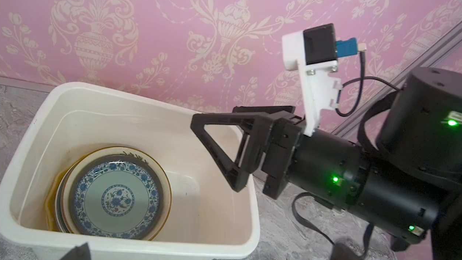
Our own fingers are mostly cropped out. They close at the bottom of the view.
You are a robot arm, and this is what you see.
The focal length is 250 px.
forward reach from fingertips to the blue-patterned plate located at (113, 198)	10.5 inches
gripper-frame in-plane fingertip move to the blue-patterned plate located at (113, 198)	left by 6.4 inches; down by 8.8 inches
